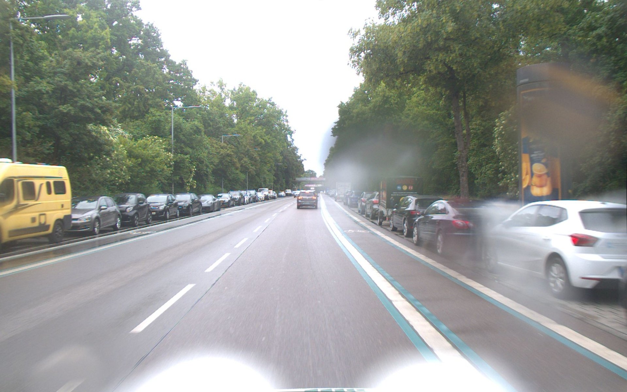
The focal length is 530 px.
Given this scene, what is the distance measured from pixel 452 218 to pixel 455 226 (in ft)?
1.61

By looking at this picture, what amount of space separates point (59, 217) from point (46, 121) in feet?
30.1

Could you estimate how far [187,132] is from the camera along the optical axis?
46549 millimetres

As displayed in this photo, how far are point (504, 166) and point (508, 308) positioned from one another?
25808 mm

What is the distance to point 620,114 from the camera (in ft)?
57.3

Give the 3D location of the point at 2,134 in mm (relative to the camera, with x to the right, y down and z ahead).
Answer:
(-13690, -2428, 22835)

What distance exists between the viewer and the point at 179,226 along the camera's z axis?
24.3 meters

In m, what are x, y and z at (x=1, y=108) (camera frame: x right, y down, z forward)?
(-12.79, -3.24, 21.23)

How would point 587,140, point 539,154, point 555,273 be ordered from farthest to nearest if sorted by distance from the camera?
1. point 587,140
2. point 539,154
3. point 555,273

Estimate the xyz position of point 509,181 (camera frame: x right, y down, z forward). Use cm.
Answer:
(1031, -60, 2854)

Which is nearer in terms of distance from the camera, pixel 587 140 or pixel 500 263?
pixel 500 263

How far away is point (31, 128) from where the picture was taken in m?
23.4

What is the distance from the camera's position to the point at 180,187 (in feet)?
159

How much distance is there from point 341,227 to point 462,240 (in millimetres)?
10518

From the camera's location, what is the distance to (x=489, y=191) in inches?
1443

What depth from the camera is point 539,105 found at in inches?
588

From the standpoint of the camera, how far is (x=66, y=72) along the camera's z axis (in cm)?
2600

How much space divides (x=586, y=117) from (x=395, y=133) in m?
21.3

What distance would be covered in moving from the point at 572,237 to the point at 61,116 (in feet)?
79.4

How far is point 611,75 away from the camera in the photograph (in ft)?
64.9

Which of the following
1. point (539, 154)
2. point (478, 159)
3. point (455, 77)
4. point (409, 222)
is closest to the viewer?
point (539, 154)

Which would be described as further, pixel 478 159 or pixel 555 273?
pixel 478 159

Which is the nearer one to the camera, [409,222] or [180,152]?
[409,222]
